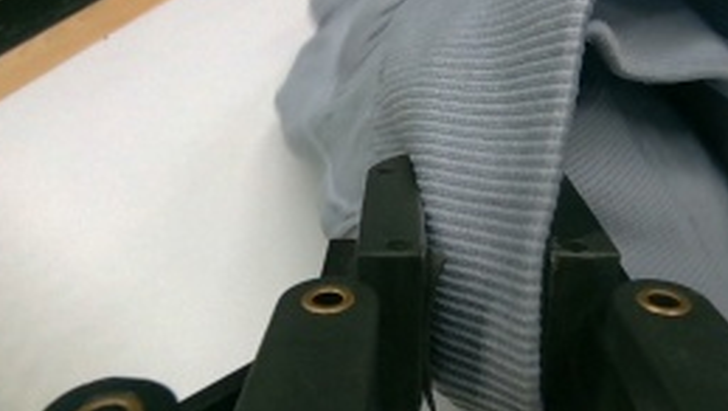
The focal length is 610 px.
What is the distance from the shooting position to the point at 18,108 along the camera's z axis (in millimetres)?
369

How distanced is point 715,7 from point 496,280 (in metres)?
0.110

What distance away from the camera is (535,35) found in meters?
0.095

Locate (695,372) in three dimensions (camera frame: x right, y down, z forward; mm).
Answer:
(35, 18, 61)

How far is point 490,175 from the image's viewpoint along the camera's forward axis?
0.310 feet

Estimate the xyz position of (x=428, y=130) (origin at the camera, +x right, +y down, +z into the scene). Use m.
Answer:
(0.011, -0.013, 0.106)

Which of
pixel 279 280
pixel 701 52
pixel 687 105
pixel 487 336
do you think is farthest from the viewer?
pixel 279 280

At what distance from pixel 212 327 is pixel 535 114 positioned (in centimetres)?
17.6

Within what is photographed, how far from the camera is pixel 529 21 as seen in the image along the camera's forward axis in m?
0.097

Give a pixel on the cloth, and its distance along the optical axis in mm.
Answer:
(555, 74), 90 mm

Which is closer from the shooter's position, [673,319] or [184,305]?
[673,319]

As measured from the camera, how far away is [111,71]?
37.5 cm

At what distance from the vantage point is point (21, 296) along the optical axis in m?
0.268

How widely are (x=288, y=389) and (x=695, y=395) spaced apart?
0.135 ft

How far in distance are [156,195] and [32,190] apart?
0.071 metres

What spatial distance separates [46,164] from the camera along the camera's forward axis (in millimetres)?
327

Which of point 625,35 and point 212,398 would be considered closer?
point 212,398

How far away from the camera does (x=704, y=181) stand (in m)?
0.133
